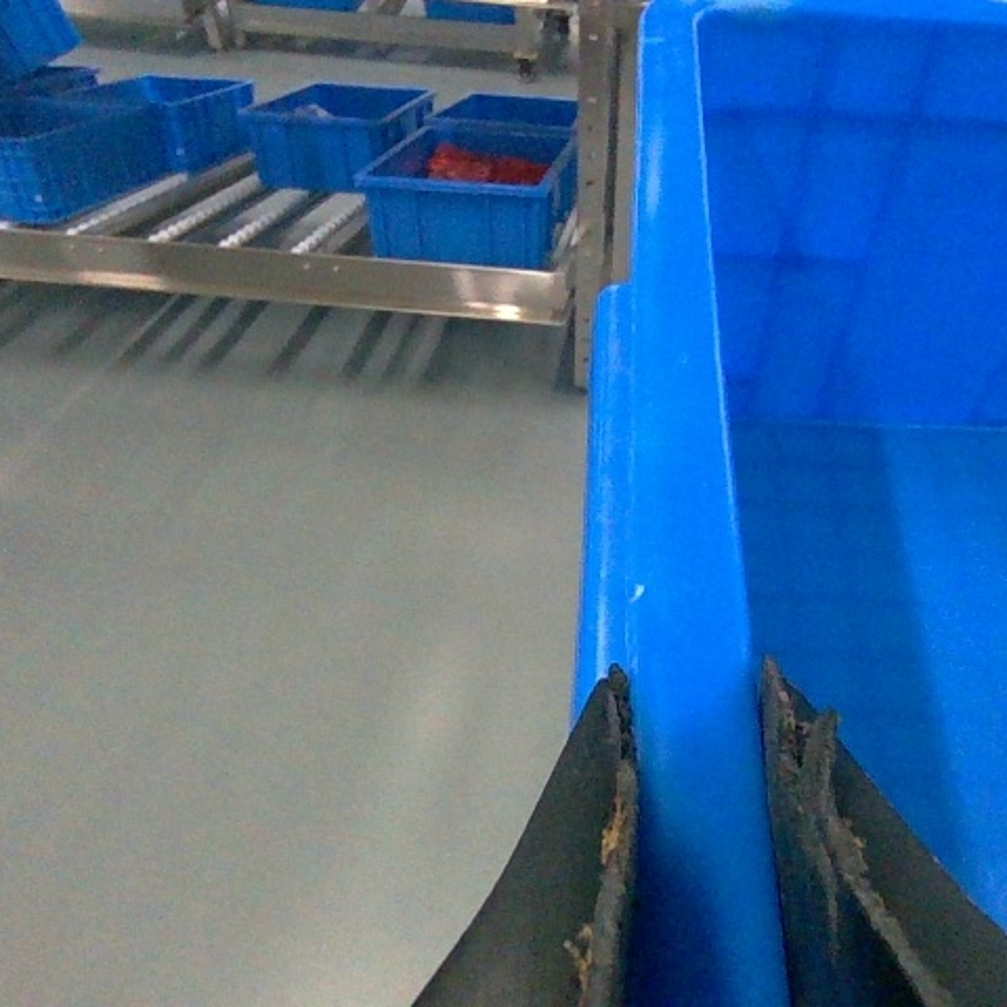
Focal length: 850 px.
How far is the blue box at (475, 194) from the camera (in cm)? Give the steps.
Actual size ≈ 38.9 cm
Endpoints: (359, 185), (572, 202)
Size in the image = √((572 - 359)² + (202 - 185)²) = 214 px
Distance = focal length × actual size / size in the image = 850 × 38.9 / 214 = 154.5 cm
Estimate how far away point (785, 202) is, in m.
0.256
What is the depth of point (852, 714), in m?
0.268
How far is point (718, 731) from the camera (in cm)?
9.2
